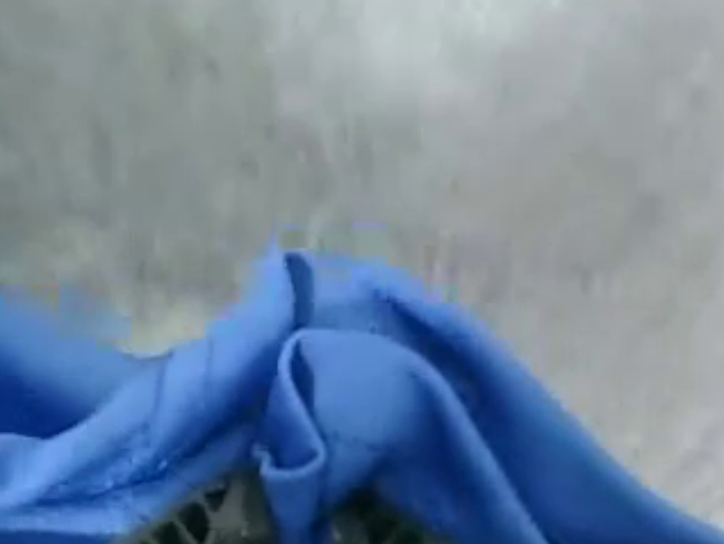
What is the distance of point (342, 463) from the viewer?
0.126 meters

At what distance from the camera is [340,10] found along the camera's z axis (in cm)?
28.3

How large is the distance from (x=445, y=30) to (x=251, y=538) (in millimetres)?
200

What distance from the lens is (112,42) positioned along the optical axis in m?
0.274

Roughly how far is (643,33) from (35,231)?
17.7 centimetres

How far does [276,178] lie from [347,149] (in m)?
0.021

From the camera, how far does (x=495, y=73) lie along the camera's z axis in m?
0.290

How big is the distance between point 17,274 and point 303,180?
0.260 feet

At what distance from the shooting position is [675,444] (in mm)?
299

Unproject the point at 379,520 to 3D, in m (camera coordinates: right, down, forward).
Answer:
(0.002, 0.030, 0.121)

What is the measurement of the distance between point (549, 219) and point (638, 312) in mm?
38

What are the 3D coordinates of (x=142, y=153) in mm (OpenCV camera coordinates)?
(-58, -31, 275)

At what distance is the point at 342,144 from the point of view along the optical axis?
28.3cm

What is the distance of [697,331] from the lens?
30.1 centimetres

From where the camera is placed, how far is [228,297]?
278 millimetres

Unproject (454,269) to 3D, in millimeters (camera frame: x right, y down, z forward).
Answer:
(26, -1, 288)

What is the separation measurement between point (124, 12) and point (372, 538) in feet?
0.637

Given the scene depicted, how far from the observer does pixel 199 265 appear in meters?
0.277
